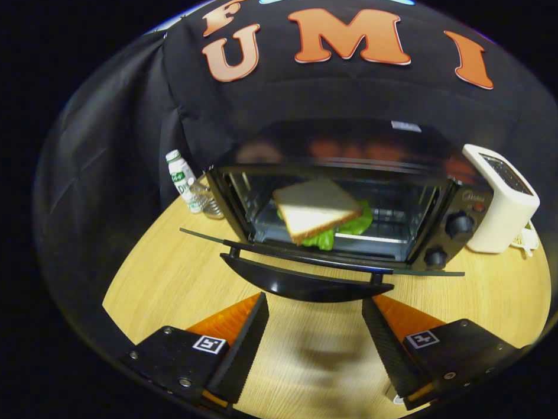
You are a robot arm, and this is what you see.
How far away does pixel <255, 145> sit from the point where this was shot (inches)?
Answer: 9
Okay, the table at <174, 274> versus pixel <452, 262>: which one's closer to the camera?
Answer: pixel <452, 262>
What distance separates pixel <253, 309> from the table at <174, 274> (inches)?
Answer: 12
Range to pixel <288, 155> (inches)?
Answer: 7
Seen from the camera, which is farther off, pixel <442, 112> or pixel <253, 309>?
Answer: pixel <442, 112>
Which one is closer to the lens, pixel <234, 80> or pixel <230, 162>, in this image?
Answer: pixel <230, 162>
